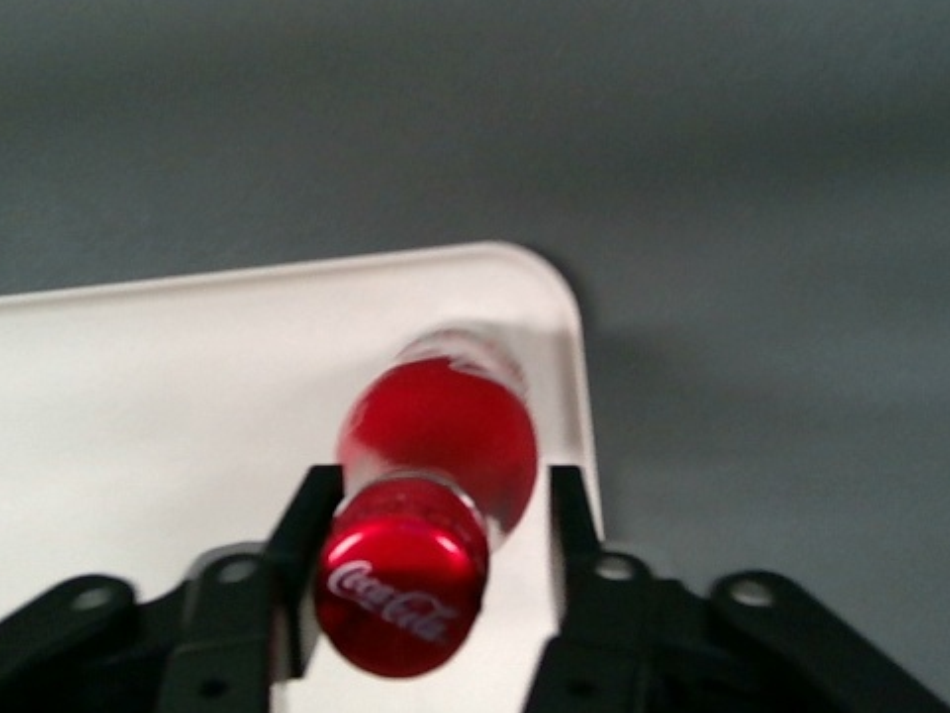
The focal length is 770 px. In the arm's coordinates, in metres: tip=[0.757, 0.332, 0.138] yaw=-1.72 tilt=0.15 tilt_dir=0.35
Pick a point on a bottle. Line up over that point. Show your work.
Bottle: pixel (438, 430)
Spot straight below the gripper: (436, 506)
Error right in the picture ≈ -0.001 m
Error up in the picture ≈ 0.013 m
Picture right, in the arm's axes = (cos(yaw), sin(yaw)) = (cos(-1.72), sin(-1.72)) = (-0.149, -0.989)
Picture up, in the arm's axes = (-sin(yaw), cos(yaw)) = (0.989, -0.149)
Move = error right * picture right + error up * picture up = -0.001 * (-0.149, -0.989) + 0.013 * (0.989, -0.149) = (0.013, -0.001) m
Target = tip + move = (0.757, 0.332) + (0.013, -0.001) = (0.770, 0.331) m
Length of the move = sqrt(0.013^2 + (-0.001)^2) = 0.013 m
Lined up already (within 0.02 m)? 0.013 < 0.02, so yes
